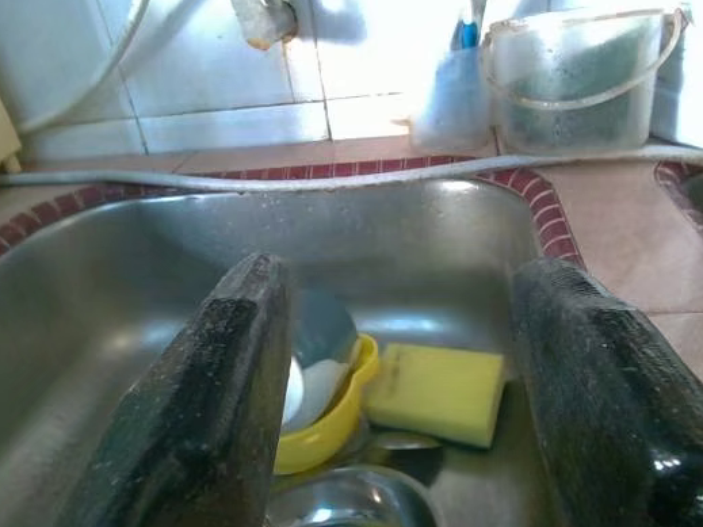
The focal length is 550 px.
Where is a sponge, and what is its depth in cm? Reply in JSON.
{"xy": [439, 390], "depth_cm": 39.4}
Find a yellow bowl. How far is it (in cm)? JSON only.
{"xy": [304, 450], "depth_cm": 34.8}
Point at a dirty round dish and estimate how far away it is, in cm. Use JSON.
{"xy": [373, 524], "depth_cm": 31.9}
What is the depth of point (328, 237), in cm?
45.8
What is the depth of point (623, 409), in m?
0.06
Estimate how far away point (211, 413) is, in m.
0.06
